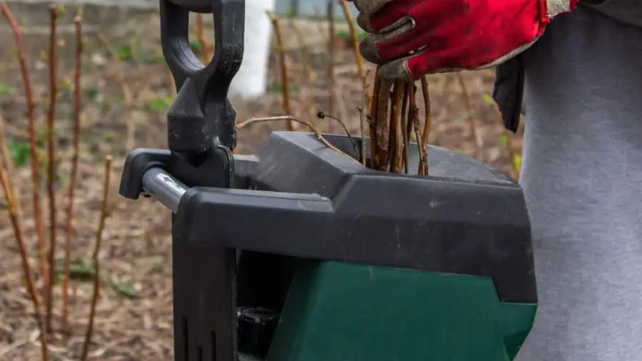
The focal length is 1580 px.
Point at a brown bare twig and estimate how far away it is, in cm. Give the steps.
Pixel: (50, 164)
Edge pixels: (50, 331), (53, 6)
Apparent size = √((53 − 50)² + (331 − 6)²) = 325 px
Physical size ≈ 46.5 cm
Depth = focal length × physical size / apparent size = 1580 × 46.5 / 325 = 226.1 cm
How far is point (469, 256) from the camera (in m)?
1.34
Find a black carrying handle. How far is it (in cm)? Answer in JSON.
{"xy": [191, 75], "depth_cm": 141.5}
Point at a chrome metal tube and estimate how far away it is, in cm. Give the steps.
Pixel: (163, 188)
Edge pixels: (145, 172), (179, 202)
Apparent size = √((179 − 145)² + (202 − 172)²) = 45 px
Physical size ≈ 4.0 cm
Depth = focal length × physical size / apparent size = 1580 × 4.0 / 45 = 140.4 cm
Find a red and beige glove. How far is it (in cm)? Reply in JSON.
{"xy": [464, 6], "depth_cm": 134.7}
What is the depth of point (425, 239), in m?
1.33
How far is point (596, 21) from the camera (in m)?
1.66
